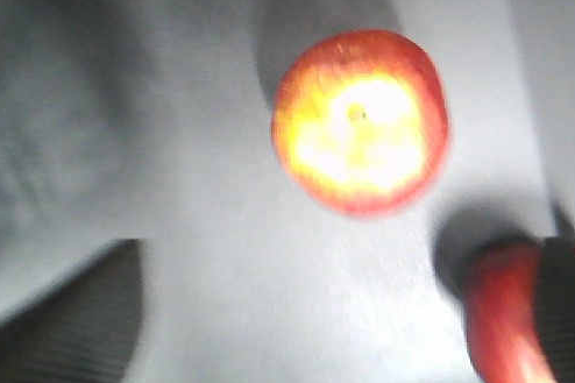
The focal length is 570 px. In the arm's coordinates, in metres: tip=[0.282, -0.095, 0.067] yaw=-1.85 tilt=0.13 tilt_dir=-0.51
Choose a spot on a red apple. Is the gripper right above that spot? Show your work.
Red apple: at (360, 121)
Going straight down, the gripper lands at: (339, 167)
Error right in the picture ≈ 0.007 m
Error up in the picture ≈ 0.016 m
Picture right, in the arm's axes = (cos(yaw), sin(yaw)) = (cos(-1.85), sin(-1.85)) = (-0.276, -0.961)
Picture up, in the arm's axes = (-sin(yaw), cos(yaw)) = (0.961, -0.276)
Move = error right × picture right + error up × picture up = 0.007 × (-0.276, -0.961) + 0.016 × (0.961, -0.276) = (0.013, -0.011) m
Goal = tip + move = (0.282, -0.095) + (0.013, -0.011) = (0.295, -0.106) m
Length of the move = √(0.013² + (-0.011)²) = 0.017 m
Lined up (within 0.02 m)? 0.017 < 0.02, so yes
